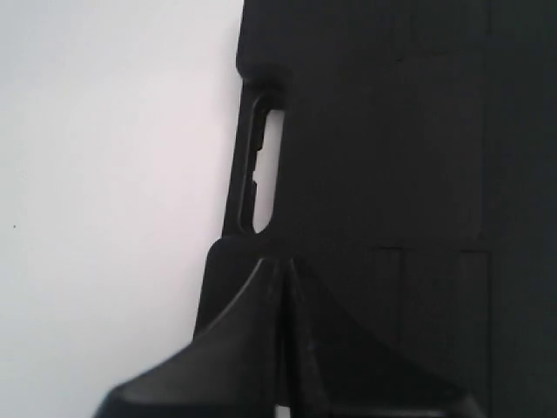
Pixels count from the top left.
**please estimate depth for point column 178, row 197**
Roughly 33.6cm.

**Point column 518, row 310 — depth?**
Roughly 18.4cm.

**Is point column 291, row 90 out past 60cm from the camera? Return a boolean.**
False

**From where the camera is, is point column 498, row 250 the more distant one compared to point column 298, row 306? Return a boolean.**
True

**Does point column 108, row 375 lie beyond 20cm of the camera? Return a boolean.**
True

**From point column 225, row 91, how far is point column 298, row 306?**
Roughly 28.2cm.

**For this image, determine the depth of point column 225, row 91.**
Roughly 34.6cm.

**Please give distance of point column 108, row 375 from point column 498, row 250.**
Roughly 27.4cm.

